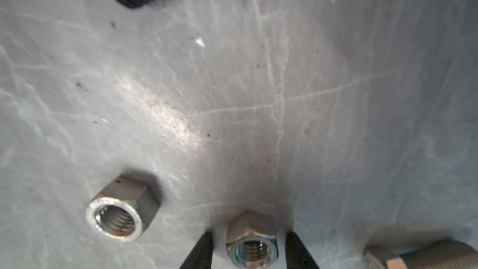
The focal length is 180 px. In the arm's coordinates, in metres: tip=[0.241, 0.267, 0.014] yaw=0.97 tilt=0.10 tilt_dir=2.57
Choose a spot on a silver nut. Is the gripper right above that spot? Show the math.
Silver nut: at (250, 260)
Spot straight below the gripper: (247, 241)
Gap right in the image ≈ 0.002 m
Gap up in the image ≈ -0.002 m
Image right, in the arm's axes = (cos(yaw), sin(yaw)) = (cos(0.97), sin(0.97)) = (0.565, 0.825)
Image up, in the arm's axes = (-sin(yaw), cos(yaw)) = (-0.825, 0.565)
Move = gap right · image right + gap up · image up = 0.002 · (0.565, 0.825) + (-0.002) · (-0.825, 0.565) = (0.003, 0.001) m
Goal = tip + move = (0.241, 0.267) + (0.003, 0.001) = (0.244, 0.268) m
Length of the move = √(0.003² + 0.001²) = 0.003 m
Lined up (within 0.02 m)? 0.003 < 0.02, so yes
